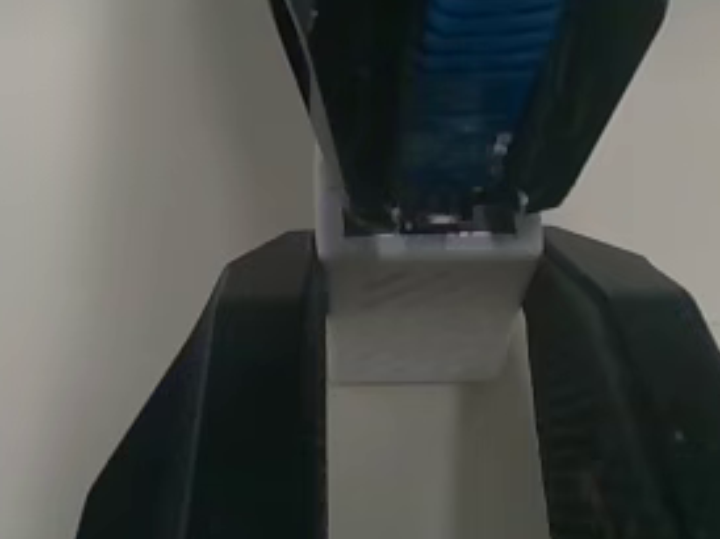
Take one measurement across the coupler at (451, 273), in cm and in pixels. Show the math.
Actual size: about 1.8 cm
Edge pixels: (327, 273), (532, 273)
Apparent size = 532 - 327 = 205 px
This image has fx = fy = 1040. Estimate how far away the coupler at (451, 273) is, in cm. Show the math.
Depth = focal length * actual size / apparent size = 1040 * 1.8 / 205 = 9.1 cm
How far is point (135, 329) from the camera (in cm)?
11.5
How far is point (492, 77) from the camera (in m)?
0.07
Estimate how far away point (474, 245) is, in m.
0.09
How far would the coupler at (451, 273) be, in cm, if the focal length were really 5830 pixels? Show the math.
Depth = focal length * actual size / apparent size = 5830 * 1.8 / 205 = 51.2 cm
